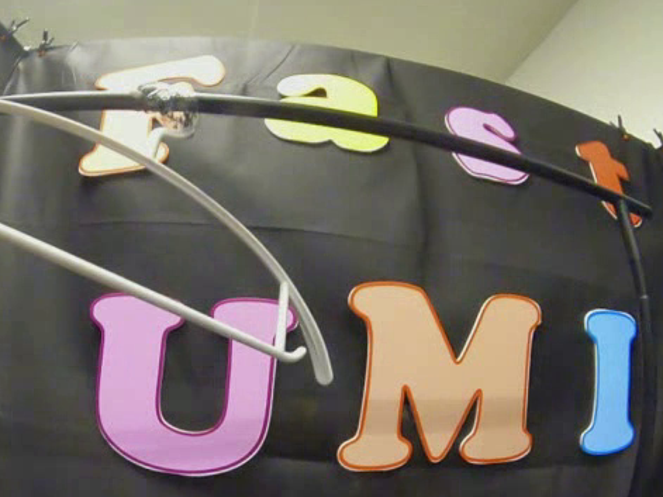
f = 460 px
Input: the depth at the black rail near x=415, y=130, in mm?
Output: around 346 mm
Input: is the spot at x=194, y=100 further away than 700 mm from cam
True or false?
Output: false
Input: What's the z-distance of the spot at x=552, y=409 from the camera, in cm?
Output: around 63.9 cm
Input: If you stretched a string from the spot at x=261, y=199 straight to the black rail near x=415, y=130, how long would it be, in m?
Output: around 0.384 m
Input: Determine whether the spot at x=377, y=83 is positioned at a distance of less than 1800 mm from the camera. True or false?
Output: true
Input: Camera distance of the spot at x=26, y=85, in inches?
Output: around 29.6 in
